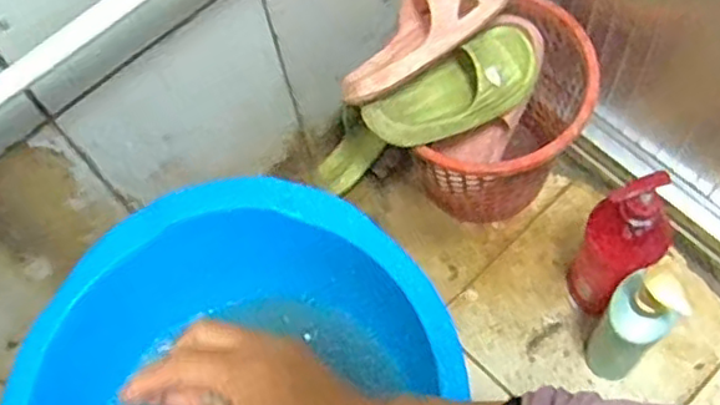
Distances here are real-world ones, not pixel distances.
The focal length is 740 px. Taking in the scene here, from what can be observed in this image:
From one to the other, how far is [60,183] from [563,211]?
642 millimetres

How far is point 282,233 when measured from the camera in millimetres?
659

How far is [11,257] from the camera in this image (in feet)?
2.629

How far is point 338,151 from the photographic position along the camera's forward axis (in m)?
1.076

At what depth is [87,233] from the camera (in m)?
0.847

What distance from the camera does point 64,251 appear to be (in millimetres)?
843

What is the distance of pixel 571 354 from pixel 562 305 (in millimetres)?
63

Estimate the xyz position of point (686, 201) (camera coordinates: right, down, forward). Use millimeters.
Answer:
(419, -2, 932)

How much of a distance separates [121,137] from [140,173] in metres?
0.062

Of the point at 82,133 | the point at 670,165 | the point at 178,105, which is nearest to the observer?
the point at 82,133

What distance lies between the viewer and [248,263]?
0.662m

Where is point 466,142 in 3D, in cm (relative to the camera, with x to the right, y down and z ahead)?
(13.9, -7.8, 96.0)

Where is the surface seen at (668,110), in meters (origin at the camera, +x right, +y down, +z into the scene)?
(0.383, -0.115, 0.908)

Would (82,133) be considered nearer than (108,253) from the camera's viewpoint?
No

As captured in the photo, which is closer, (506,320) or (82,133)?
(82,133)

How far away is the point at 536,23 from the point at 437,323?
0.501 m

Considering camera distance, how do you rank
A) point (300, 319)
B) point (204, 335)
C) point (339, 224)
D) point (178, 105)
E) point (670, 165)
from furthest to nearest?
point (670, 165)
point (178, 105)
point (300, 319)
point (339, 224)
point (204, 335)

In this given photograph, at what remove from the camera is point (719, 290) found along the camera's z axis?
36.92 inches

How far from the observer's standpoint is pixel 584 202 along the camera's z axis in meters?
1.016

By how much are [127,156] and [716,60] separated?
673 millimetres

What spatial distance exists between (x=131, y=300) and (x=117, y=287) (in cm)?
2.0

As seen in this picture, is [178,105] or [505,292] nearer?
[178,105]

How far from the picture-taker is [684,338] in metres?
0.924
